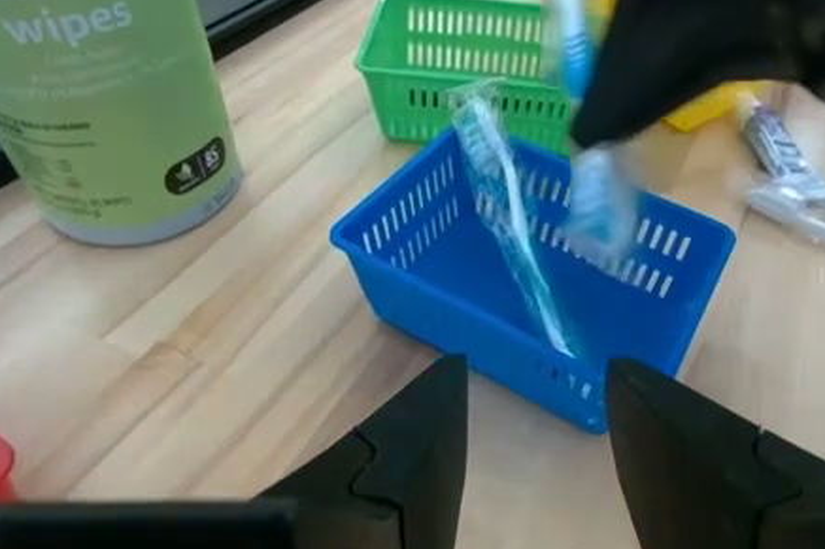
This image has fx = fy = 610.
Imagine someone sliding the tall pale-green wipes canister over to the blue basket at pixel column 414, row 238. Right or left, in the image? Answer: Right.
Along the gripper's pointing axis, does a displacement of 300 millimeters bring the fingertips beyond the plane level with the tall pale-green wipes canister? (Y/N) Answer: Y.
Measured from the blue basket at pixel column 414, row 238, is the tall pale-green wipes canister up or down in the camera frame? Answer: Up.
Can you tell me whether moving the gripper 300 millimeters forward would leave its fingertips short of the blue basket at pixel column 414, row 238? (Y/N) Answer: N.
